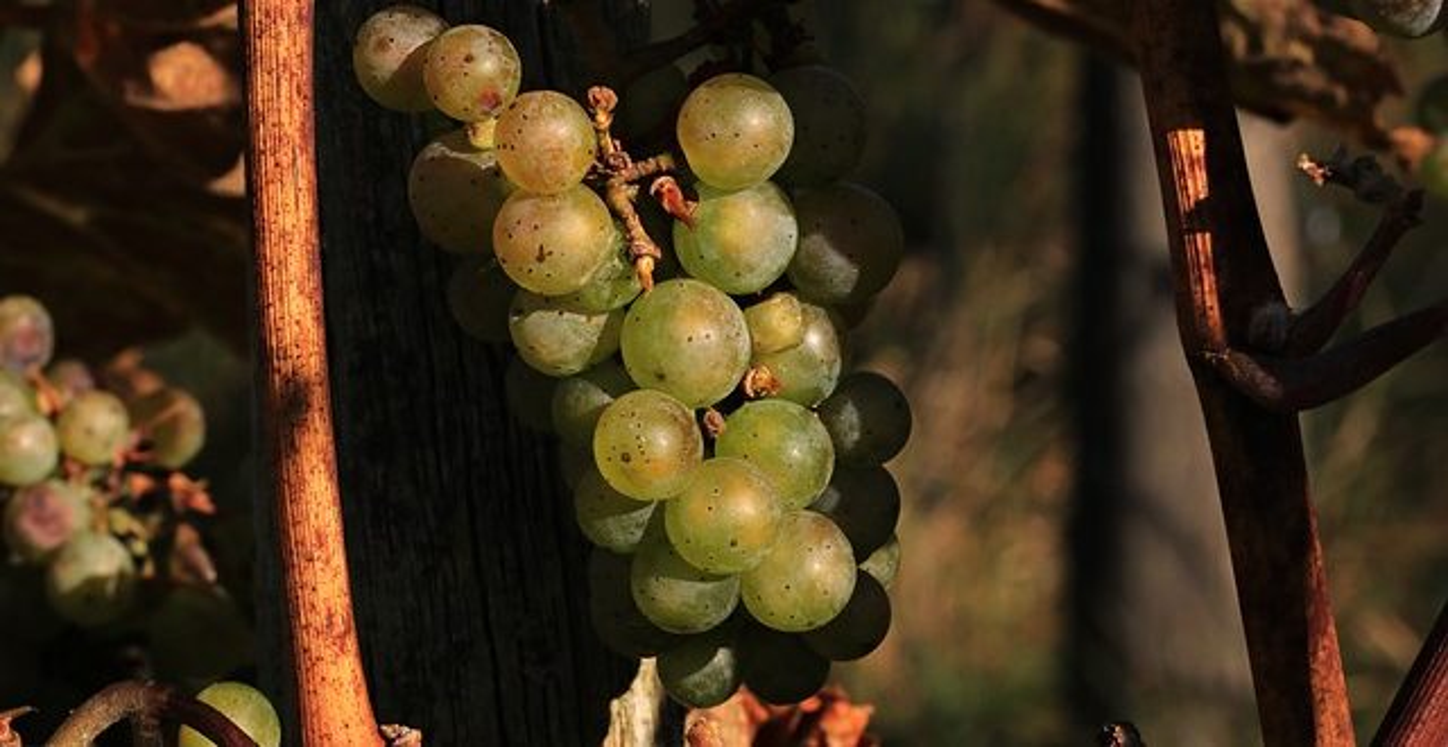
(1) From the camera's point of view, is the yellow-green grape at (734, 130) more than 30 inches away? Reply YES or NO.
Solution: NO.
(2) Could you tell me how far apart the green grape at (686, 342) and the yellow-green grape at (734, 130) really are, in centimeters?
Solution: 2.4 centimeters.
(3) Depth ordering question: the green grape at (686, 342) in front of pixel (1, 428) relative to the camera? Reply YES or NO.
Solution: YES.
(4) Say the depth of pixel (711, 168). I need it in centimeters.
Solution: 38.3 centimeters.
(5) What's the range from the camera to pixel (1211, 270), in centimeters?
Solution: 38.7 centimeters.
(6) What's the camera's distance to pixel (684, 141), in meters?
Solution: 0.384 meters.
